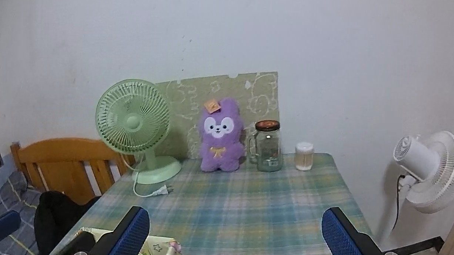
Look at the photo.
To help a person at the camera spot the plastic-wrapped beige roll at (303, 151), should I tell them it's right or left of the green fan?
[A] right
[B] left
A

In a horizontally flipped copy of this photo, is the plastic-wrapped beige roll to the left or right of the green fan?
[A] left
[B] right
A

